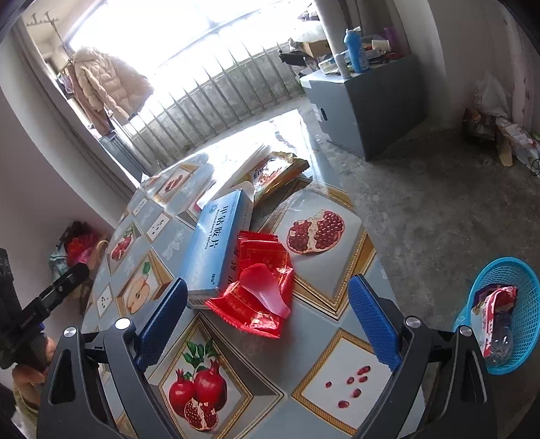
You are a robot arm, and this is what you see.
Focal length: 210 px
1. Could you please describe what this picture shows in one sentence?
A black two-fingered gripper reaches over a table with a fruit-patterned tile cover, on which lie a blue book-like item and some shiny wrappers, with a bright balcony railing and a basket of litter nearby.
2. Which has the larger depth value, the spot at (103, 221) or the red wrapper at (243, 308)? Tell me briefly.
My answer is the spot at (103, 221).
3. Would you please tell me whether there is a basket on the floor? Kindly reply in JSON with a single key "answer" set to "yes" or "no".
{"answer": "yes"}
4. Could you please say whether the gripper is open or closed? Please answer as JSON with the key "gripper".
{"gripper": "open"}
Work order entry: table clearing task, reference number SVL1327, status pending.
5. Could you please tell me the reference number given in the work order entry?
The reference number is SVL1327.
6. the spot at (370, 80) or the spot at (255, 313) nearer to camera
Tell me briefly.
Going with the spot at (255, 313).
